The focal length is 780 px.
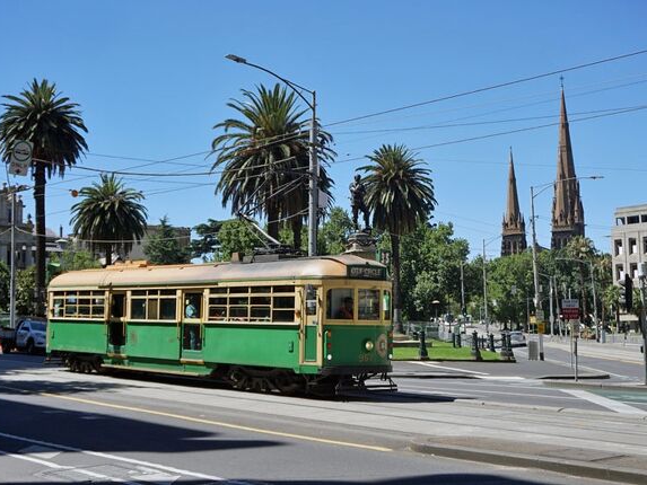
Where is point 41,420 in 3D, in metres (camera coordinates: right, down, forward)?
(-4.75, 2.99, 13.10)

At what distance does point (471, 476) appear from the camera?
8573 mm

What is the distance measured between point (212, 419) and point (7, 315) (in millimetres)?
49559

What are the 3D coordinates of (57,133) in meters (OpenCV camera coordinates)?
(-15.59, -6.37, 45.59)

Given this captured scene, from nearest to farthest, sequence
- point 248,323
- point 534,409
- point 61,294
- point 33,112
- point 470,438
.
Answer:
1. point 470,438
2. point 534,409
3. point 248,323
4. point 61,294
5. point 33,112

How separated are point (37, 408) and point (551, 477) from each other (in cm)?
1009

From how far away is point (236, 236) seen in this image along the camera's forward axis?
76633 millimetres

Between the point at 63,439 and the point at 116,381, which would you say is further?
the point at 116,381

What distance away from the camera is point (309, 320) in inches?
683

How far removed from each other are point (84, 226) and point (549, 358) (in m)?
30.0

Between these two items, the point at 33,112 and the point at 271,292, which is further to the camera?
the point at 33,112

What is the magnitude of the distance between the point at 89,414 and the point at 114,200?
36.7m

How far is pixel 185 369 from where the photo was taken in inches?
798

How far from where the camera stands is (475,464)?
9.39 meters

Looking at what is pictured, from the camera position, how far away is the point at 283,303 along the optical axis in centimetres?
1793

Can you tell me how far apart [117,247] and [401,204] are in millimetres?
19707

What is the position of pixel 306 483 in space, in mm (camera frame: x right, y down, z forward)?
(-175, 2488, 8061)

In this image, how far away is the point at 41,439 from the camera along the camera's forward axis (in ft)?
36.0

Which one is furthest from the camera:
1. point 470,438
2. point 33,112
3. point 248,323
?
point 33,112

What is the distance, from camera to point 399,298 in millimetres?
51221

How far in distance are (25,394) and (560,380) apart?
18.0m

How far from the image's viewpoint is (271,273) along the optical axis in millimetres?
18352

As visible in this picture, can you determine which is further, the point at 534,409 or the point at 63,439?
the point at 534,409
